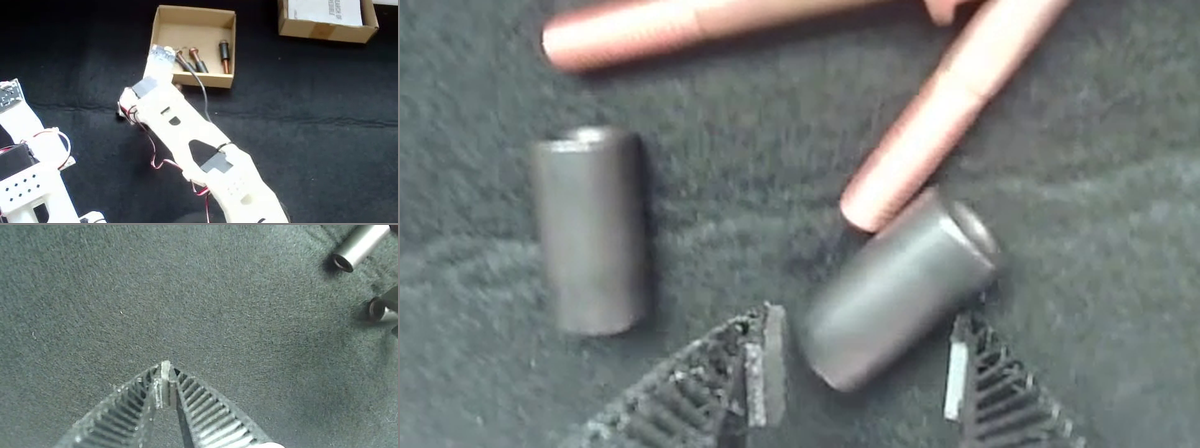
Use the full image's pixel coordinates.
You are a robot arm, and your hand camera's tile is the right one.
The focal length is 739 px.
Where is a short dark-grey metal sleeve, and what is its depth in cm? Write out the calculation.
Position in the image: (898, 289)
Endpoints: (814, 370), (979, 217)
Size in the image = √((979 - 814)² + (370 - 217)²) = 225 px
Physical size ≈ 3.9 cm
Distance from the camera = focal length · physical size / size in the image = 739 · 3.9 / 225 = 12.8 cm
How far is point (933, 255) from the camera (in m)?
0.121
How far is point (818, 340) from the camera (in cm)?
13.1
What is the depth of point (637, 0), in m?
0.124
